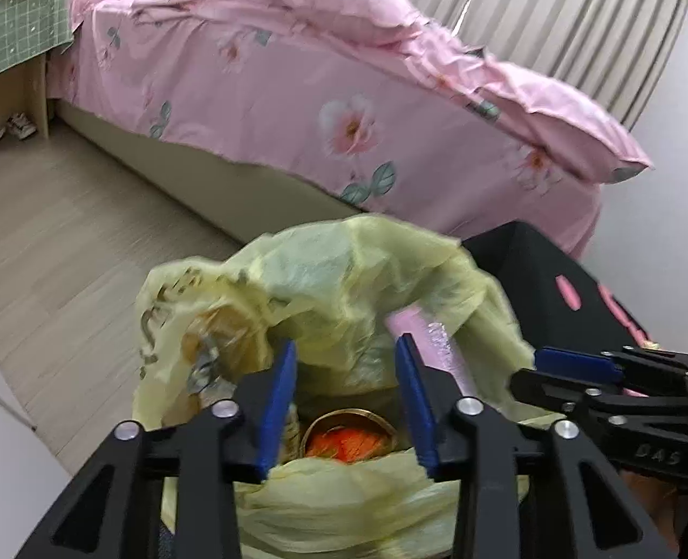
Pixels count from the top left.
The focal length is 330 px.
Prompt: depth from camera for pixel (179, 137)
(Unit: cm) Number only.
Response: 70.1

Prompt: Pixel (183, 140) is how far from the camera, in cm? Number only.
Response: 70.1

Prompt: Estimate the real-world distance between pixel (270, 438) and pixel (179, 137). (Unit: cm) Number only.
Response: 83.5

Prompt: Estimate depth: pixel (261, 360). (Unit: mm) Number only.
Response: 171

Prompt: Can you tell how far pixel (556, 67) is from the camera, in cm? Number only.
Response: 148.0

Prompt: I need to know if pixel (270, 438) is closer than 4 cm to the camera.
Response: no

